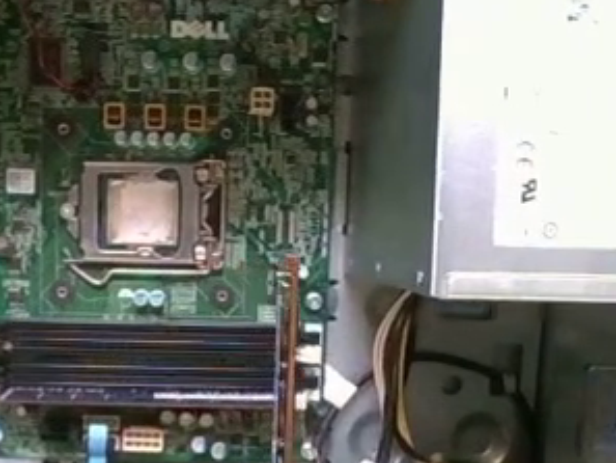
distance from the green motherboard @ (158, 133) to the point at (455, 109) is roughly 0.170m
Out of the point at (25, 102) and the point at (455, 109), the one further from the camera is the point at (25, 102).
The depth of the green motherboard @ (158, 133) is 0.380m.
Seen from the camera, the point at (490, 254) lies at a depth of 0.253m.
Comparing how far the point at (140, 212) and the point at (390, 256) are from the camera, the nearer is the point at (390, 256).
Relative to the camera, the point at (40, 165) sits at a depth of 0.375m.
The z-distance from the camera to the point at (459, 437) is 0.411m.
